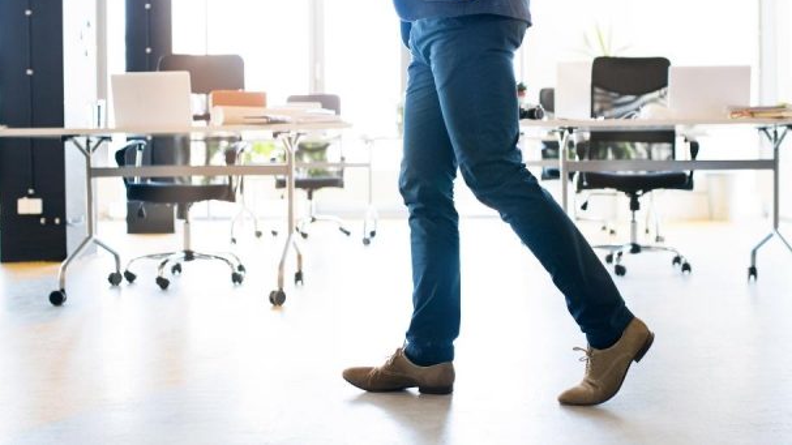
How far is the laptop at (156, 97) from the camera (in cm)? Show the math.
Edges: (111, 101), (191, 101)
Physical size ~ 31.9 cm
Size in pixels = 191 - 111 = 80 px
Focal length ~ 940 px
Depth = focal length * physical size / size in pixels = 940 * 31.9 / 80 = 374.8 cm
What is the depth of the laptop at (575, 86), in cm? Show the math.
Edges: (573, 60), (572, 119)
Physical size ~ 31.2 cm
Size in pixels = sqrt((573 - 572)**2 + (119 - 60)**2) = 59 px
Depth = focal length * physical size / size in pixels = 940 * 31.2 / 59 = 497.1 cm
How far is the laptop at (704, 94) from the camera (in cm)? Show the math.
Edges: (667, 92), (751, 91)
Physical size ~ 34.0 cm
Size in pixels = sqrt((751 - 667)**2 + (92 - 91)**2) = 84 px
Depth = focal length * physical size / size in pixels = 940 * 34.0 / 84 = 380.5 cm
